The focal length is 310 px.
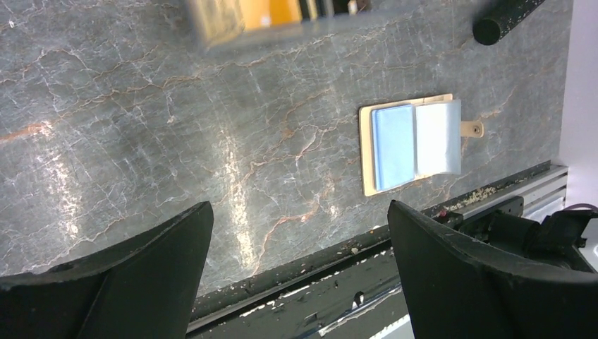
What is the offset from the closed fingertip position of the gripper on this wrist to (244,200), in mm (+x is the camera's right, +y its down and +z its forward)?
(-54, 9, 138)

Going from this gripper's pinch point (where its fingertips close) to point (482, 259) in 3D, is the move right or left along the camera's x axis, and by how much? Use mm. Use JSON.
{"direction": "right", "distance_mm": 49}

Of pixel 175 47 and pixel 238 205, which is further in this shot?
pixel 238 205

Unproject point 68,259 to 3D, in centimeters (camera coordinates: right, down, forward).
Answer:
(-17.4, 6.5, 22.3)

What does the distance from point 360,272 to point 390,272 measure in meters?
0.06

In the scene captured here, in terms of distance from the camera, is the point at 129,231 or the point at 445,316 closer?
the point at 445,316

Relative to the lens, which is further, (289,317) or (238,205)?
(289,317)

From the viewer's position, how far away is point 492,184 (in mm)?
517

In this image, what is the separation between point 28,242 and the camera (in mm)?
210

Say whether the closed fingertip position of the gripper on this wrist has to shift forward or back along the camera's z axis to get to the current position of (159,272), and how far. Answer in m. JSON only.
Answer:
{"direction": "back", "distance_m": 0.055}

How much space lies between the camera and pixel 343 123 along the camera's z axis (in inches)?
13.14

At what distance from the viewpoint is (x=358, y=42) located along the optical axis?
32.7cm

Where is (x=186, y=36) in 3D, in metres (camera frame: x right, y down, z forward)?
(-0.094, -0.107, 0.241)

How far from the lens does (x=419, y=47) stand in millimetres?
376

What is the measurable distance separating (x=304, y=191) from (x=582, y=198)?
0.69m

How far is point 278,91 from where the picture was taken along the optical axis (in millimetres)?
289

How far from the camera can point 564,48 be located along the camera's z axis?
0.57 m

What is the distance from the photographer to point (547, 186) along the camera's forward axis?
2.053 feet

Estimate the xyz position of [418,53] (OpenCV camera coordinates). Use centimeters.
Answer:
(14.2, -14.6, 37.7)

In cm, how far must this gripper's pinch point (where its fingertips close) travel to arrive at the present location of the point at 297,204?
17.0

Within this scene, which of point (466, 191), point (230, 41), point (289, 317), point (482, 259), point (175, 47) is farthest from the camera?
point (466, 191)

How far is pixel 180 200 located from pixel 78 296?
207 mm

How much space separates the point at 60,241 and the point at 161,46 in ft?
0.53

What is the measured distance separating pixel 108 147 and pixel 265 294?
202 mm

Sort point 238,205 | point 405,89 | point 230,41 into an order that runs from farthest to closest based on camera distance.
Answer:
point 405,89 > point 238,205 > point 230,41

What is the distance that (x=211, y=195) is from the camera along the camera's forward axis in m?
0.27

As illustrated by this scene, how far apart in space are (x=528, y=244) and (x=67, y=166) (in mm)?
562
